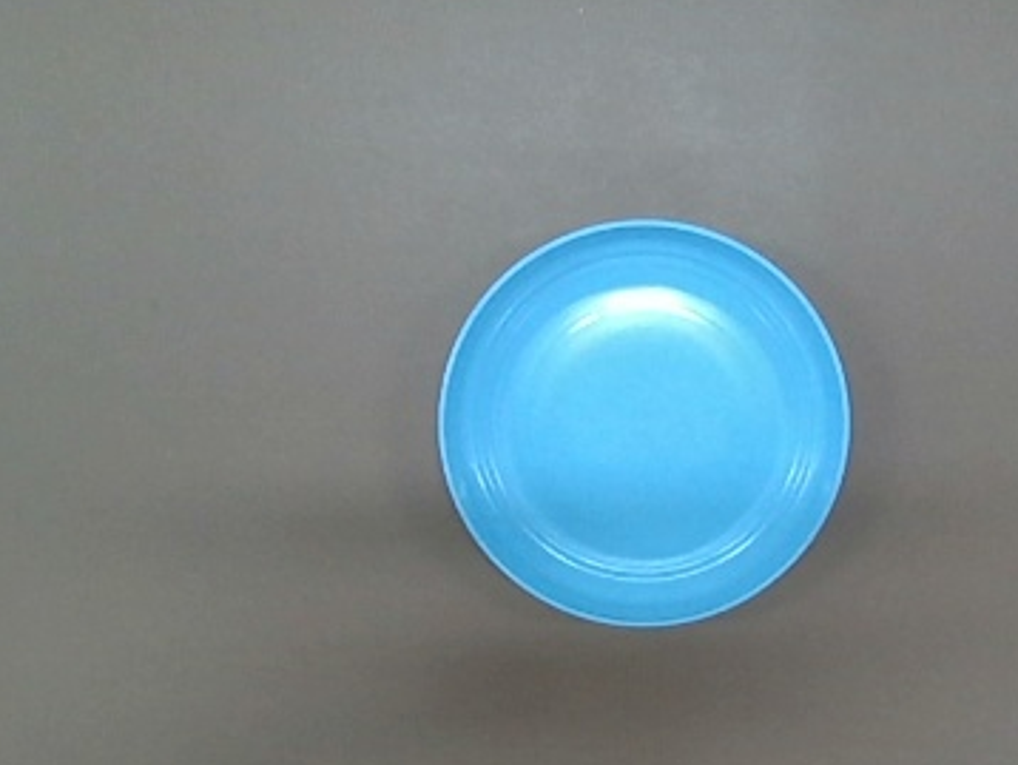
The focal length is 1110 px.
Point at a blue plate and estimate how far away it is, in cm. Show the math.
Location: (646, 422)
Endpoints: (439, 422), (848, 422)
Apparent size = 848 - 439 = 409 px
Real size ≈ 19.8 cm
Depth = focal length * real size / apparent size = 1110 * 19.8 / 409 = 53.7 cm
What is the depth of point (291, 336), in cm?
54.7
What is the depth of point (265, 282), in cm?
54.2
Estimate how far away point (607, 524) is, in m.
0.557
